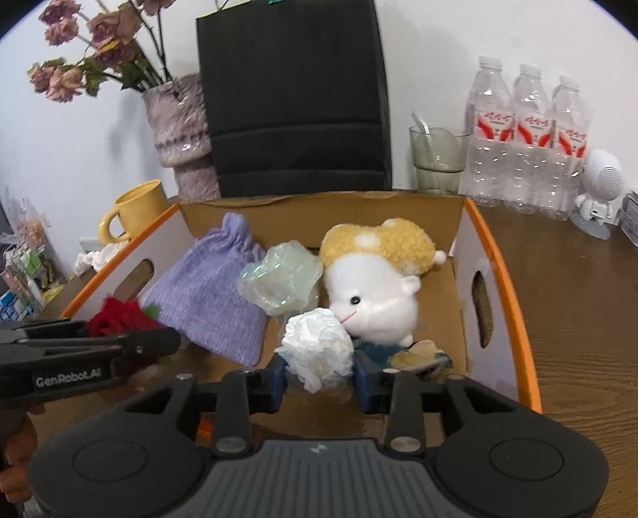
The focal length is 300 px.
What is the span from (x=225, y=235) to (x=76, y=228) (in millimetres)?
1141

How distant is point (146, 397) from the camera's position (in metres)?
0.072

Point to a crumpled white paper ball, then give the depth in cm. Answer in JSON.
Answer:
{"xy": [316, 346], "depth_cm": 13.0}

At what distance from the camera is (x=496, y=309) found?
0.519 feet

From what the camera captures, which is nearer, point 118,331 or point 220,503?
point 220,503

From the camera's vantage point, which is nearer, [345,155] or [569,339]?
[569,339]

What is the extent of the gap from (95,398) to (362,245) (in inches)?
10.83

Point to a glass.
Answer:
(436, 159)

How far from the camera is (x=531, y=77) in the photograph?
0.246 metres

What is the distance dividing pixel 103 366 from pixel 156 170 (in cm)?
65.3

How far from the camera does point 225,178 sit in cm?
41.6

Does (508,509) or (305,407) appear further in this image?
(305,407)

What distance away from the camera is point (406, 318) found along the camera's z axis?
186 mm

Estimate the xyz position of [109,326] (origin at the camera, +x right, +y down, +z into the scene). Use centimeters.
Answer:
(-13.7, 2.5, 15.7)

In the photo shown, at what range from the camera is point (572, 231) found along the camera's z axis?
12.48 inches

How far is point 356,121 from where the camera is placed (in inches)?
12.24

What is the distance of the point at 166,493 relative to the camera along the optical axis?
3.7 cm

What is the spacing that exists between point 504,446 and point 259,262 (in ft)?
0.659

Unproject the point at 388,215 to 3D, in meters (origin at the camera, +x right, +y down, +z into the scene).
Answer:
(0.066, -0.070, 0.279)
